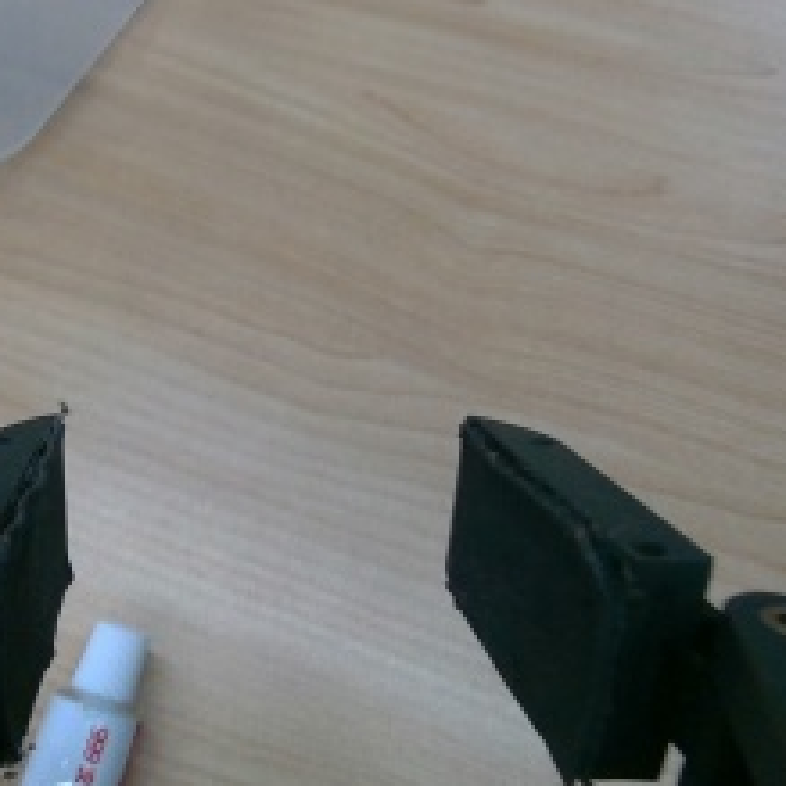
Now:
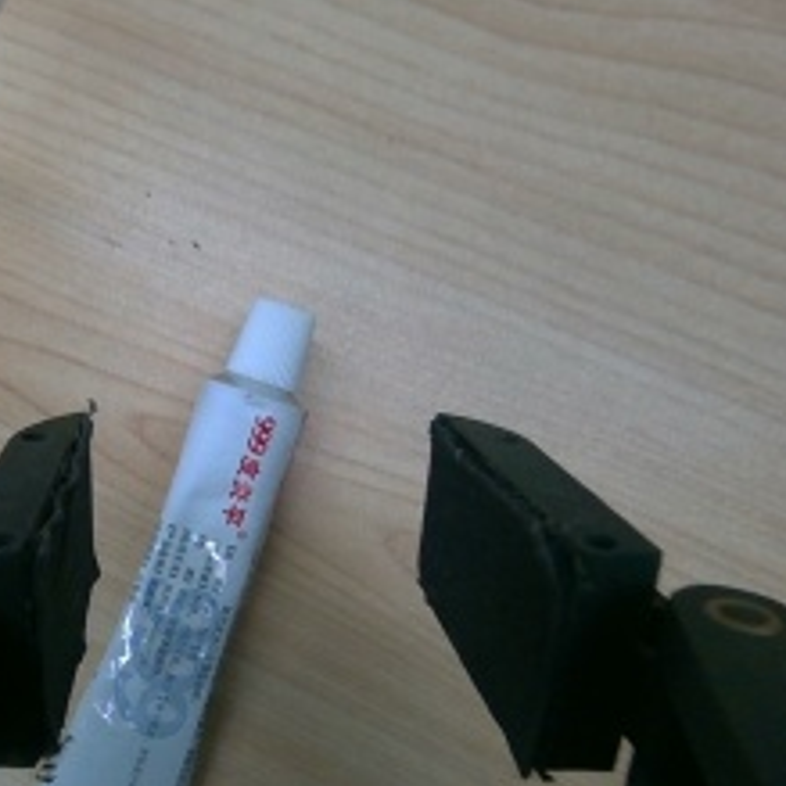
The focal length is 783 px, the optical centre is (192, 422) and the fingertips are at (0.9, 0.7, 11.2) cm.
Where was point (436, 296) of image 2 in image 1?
[258, 614]
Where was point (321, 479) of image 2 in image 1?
[159, 785]
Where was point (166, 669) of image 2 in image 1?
out of view
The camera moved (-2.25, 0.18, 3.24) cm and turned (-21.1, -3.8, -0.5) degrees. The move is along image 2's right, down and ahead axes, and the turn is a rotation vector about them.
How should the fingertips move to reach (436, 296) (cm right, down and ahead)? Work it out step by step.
Match in image 1: (258, 614)
Lens distortion: small
Without the rotation = (258, 614) rotated by (21.1, 3.8, 0.5) degrees = (309, 322)
Parallax in x = 309 - 436 = -127 px
Pixels from centre = 309 - 192 = 117 px
Depth = (focal length × move right - pixels from centre × move ahead) / parallax = (783 × (-2.25) - 117 × 3.24) / (-127) = (-1761.75 - 379.08) / (-127) = -2140.83 / (-127) = 16.9 cm
Right of the camera = (x - centre x) × depth / focal length = (436 - 192) × 16.9 / 783 = 5.3 cm
Down from the camera = (y - centre y) × depth / focal length = (296 - 422) × 16.9 / 783 = -2.7 cm
Offset = (right, down, depth) - fingertips = (5.3, -2.7, 16.9) - (0.9, 0.7, 11.2) = (4.4, -3.4, 5.7) cm
Between the fingers? no
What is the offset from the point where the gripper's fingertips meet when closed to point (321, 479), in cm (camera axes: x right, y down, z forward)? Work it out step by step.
Match in image 1: (159, 785)
Lens distortion: small
Without the rotation = (159, 785) rotated by (21.1, 3.8, 0.5) degrees = (210, 473)
Parallax in x = 210 - 321 = -111 px
Pixels from centre = 210 - 192 = 18 px
Depth = (focal length × move right - pixels from centre × move ahead) / parallax = (783 × (-2.25) - 18 × 3.24) / (-111) = (-1761.75 - 58.32) / (-111) = -1820.07 / (-111) = 16.4 cm
Right of the camera = (x - centre x) × depth / focal length = (321 - 192) × 16.4 / 783 = 2.7 cm
Down from the camera = (y - centre y) × depth / focal length = (479 - 422) × 16.4 / 783 = 1.2 cm
Offset = (right, down, depth) - fingertips = (2.7, 1.2, 16.4) - (0.9, 0.7, 11.2) = (1.8, 0.5, 5.2) cm
Between the fingers? no
